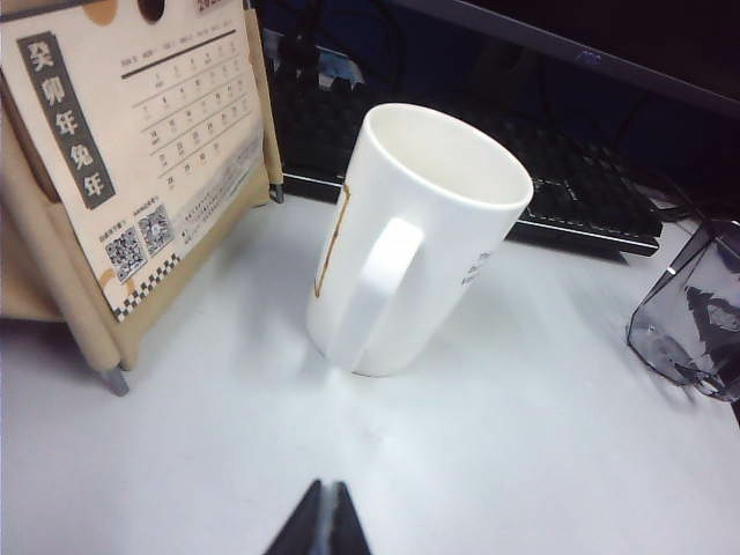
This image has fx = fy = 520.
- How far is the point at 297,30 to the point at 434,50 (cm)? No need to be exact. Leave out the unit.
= 14
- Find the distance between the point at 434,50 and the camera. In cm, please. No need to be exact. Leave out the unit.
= 53
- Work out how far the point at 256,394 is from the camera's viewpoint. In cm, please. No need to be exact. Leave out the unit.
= 25
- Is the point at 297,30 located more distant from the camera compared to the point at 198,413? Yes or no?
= yes
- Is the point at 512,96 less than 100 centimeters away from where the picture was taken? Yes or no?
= yes
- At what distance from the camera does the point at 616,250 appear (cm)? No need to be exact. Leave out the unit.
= 48
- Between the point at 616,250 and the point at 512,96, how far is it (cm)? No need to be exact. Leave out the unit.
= 19
